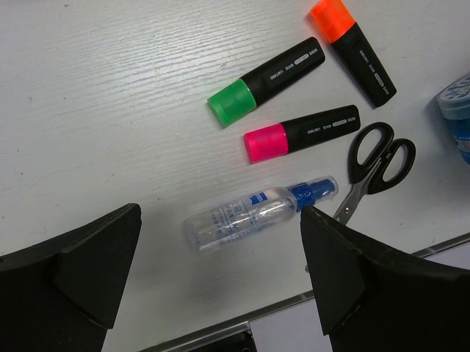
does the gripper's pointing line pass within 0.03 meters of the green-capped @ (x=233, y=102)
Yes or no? Yes.
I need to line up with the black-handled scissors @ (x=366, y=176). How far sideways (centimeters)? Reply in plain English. The TCP must translate sideways to align with the black-handled scissors @ (x=366, y=176), by 13.4 centimeters to the right.
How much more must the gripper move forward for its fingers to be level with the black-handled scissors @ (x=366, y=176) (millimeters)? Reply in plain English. Measured along the approach axis, the fingertips are short of the black-handled scissors @ (x=366, y=176) by 93 millimeters.
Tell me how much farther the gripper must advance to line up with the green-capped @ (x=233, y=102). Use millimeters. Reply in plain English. The approach-axis offset between the TCP and the green-capped @ (x=233, y=102) is 109 millimeters.
